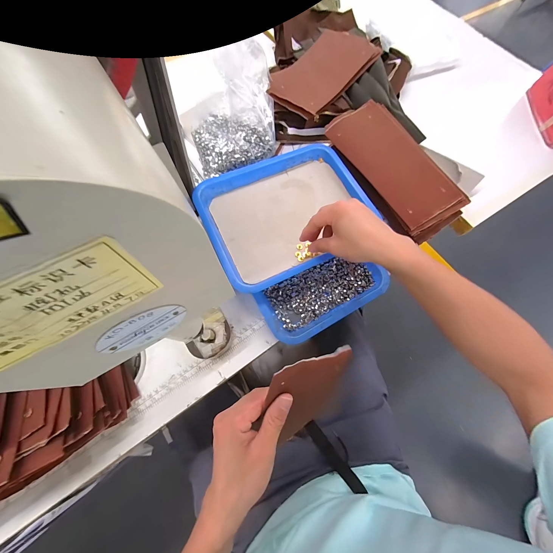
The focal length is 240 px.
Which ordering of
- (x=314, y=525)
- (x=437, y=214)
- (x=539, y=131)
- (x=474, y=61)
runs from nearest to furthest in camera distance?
(x=314, y=525) → (x=437, y=214) → (x=539, y=131) → (x=474, y=61)

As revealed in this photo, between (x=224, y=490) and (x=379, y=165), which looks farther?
(x=379, y=165)

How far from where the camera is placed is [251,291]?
0.37 m

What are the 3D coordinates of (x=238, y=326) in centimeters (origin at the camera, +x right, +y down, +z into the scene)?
(-6.4, 8.4, 41.1)

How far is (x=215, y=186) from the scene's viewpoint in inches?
17.21

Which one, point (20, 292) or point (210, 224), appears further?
point (210, 224)

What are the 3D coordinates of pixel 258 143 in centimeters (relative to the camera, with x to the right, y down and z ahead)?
(-3.5, -26.0, 47.9)

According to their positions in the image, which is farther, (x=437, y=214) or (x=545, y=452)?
(x=437, y=214)

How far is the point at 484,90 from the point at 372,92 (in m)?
0.44

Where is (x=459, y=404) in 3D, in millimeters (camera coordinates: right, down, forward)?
(711, 497, 949)

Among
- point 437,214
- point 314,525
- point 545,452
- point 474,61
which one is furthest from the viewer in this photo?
point 474,61

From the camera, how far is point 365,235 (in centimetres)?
29.8

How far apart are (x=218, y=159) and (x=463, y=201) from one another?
44.3cm

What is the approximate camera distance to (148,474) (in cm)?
186.1

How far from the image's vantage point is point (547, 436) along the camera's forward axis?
22.8 cm

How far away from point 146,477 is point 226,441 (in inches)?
89.43

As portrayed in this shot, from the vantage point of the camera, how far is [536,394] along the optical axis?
26.5 centimetres

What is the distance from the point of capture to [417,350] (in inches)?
41.04

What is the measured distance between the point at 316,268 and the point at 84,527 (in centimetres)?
221.5

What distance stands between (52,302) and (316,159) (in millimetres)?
490

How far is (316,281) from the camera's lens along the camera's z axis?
0.44 meters

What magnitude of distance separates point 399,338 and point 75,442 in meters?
1.12

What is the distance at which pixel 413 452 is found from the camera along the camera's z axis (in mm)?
1036
